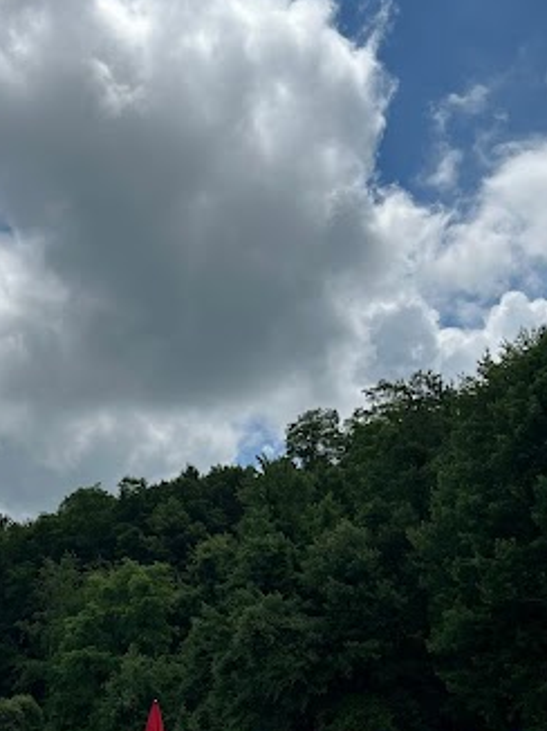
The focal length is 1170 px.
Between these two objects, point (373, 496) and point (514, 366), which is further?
point (373, 496)

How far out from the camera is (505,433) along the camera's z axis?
45.1 m

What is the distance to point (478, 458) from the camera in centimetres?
4612

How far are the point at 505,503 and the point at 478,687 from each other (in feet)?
22.8

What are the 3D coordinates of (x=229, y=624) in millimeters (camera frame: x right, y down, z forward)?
(-1823, 10947, 48734)

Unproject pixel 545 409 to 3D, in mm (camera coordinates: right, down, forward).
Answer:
(9884, 1655, 43499)

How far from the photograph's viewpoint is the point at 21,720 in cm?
6208

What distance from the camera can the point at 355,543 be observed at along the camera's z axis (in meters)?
48.4

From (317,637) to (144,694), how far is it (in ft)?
57.1

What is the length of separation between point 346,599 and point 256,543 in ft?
22.6

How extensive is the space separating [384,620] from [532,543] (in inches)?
334

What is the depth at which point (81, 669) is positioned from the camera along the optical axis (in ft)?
221

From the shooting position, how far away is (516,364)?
1828 inches

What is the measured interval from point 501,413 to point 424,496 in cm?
1102

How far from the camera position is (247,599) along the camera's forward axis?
4947 centimetres

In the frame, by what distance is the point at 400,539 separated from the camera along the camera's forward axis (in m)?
51.9

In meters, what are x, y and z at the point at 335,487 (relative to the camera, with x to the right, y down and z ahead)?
(3.29, 6.57, 62.72)

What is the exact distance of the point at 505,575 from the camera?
135 ft

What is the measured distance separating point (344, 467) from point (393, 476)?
1013 centimetres

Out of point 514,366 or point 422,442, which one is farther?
point 422,442
